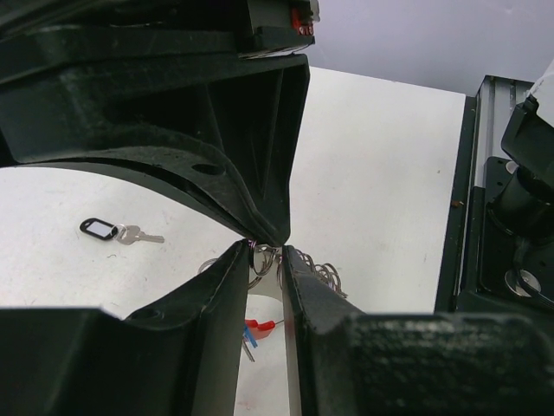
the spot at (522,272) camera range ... 322 mm.
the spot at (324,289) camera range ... 93 mm.
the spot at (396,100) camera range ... 525 mm.
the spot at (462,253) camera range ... 351 mm.
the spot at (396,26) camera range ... 550 mm.
